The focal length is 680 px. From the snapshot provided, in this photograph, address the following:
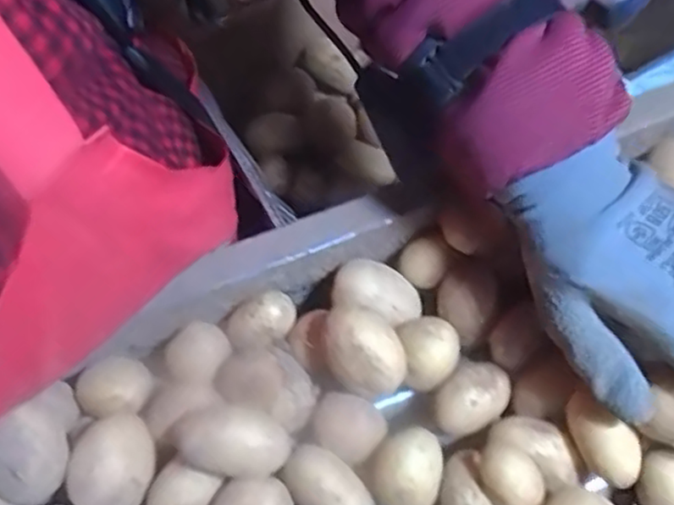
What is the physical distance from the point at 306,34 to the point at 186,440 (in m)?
0.421

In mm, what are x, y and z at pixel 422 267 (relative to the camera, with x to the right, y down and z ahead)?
(55, 10, 437)

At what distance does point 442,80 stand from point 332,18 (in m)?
0.320

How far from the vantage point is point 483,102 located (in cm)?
32.6

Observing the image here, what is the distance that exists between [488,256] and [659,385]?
0.401ft

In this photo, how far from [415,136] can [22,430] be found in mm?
263

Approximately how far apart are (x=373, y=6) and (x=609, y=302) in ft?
0.627

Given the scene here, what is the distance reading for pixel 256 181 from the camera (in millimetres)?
501

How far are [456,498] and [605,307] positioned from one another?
127 mm

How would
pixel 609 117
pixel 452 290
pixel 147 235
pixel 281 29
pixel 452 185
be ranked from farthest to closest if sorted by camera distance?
pixel 281 29
pixel 452 290
pixel 452 185
pixel 609 117
pixel 147 235

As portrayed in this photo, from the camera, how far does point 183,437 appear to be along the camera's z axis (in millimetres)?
356

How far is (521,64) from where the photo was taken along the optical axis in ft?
1.056

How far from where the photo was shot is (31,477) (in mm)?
358

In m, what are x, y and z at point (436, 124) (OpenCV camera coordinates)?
(0.053, -0.068, 0.360)

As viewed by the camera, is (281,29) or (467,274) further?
(281,29)

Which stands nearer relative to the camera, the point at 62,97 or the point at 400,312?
the point at 62,97

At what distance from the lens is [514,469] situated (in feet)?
1.145

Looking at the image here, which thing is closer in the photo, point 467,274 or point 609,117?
point 609,117

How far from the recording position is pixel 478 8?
12.81 inches

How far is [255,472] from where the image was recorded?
0.362 metres

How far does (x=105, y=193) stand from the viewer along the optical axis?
0.245 meters

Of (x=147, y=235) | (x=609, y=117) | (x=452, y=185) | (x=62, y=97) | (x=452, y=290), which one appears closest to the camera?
(x=62, y=97)

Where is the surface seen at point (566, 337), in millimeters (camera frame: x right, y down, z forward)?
(115, 43, 342)
